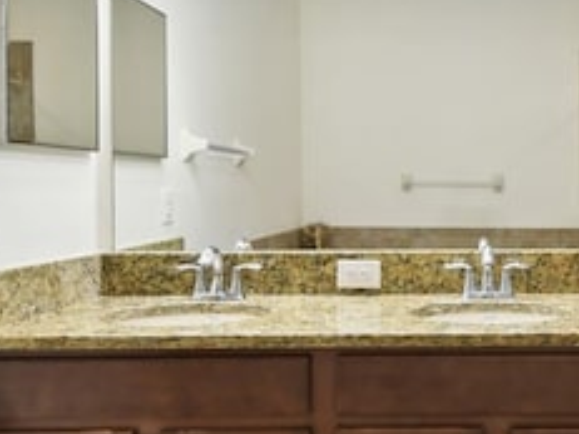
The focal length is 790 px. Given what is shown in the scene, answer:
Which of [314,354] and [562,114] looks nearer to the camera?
[314,354]

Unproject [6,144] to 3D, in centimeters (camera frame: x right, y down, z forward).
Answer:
(-61, -16, 193)

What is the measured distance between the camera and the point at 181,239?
2.39 m

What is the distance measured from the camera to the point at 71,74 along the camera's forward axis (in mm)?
2185

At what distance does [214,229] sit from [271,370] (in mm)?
754

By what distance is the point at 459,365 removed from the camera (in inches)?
63.0

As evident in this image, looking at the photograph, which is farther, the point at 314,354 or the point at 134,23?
the point at 134,23

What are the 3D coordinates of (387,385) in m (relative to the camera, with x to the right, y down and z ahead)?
(0.21, 0.35, 1.64)

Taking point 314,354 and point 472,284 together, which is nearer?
point 314,354

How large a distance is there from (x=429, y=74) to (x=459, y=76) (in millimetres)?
87

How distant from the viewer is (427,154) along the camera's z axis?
224cm

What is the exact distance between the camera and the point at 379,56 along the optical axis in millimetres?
2267

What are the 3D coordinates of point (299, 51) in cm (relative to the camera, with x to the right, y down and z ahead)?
(4, -48, 233)

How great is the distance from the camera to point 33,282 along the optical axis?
201 centimetres

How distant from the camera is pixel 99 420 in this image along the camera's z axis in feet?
5.77

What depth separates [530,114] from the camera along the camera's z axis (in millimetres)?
2154

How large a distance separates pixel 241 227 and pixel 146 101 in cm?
45

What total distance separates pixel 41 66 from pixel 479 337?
123 cm

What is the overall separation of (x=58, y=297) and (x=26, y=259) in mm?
140

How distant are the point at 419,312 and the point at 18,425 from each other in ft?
2.92

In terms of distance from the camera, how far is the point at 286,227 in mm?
2330
